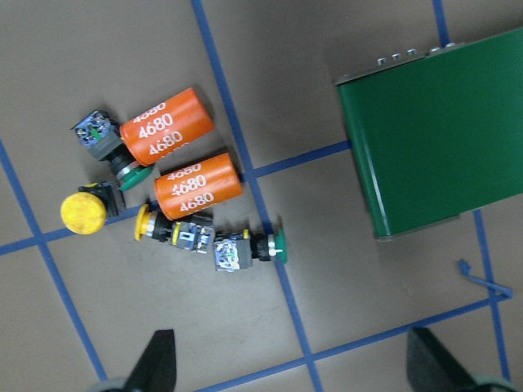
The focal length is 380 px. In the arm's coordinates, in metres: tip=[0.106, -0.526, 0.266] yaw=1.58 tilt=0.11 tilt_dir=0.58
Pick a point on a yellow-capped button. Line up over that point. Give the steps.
Yellow-capped button: pixel (82, 211)
Where the gripper would land: (260, 202)
Offset right in the picture ≈ -0.162 m
Offset up in the picture ≈ 0.011 m (as if seen from straight overhead; perspective puts the point's pixel below the landing spot)
Picture right, in the arm's axes = (cos(yaw), sin(yaw)) = (cos(1.58), sin(1.58)) = (-0.009, 1.000)
Picture up, in the arm's axes = (-sin(yaw), cos(yaw)) = (-1.000, -0.009)
Move = offset right × picture right + offset up × picture up = -0.162 × (-0.009, 1.000) + 0.011 × (-1.000, -0.009) = (-0.010, -0.162) m
Target = tip + move = (0.106, -0.526) + (-0.010, -0.162) = (0.096, -0.688) m
Length of the move = √((-0.010)² + (-0.162)²) = 0.162 m
Already lined up (within 0.02 m)? 0.162 ≥ 0.02, so no
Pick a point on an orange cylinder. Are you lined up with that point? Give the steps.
Orange cylinder: pixel (176, 122)
Where the gripper would land: (260, 202)
Offset right in the picture ≈ -0.080 m
Offset up in the picture ≈ 0.089 m
Picture right, in the arm's axes = (cos(yaw), sin(yaw)) = (cos(1.58), sin(1.58)) = (-0.009, 1.000)
Picture up, in the arm's axes = (-sin(yaw), cos(yaw)) = (-1.000, -0.009)
Move = offset right × picture right + offset up × picture up = -0.080 × (-0.009, 1.000) + 0.089 × (-1.000, -0.009) = (-0.088, -0.081) m
Target = tip + move = (0.106, -0.526) + (-0.088, -0.081) = (0.018, -0.607) m
Length of the move = √((-0.088)² + (-0.081)²) = 0.120 m
Lined up (within 0.02 m)? 0.120 ≥ 0.02, so no
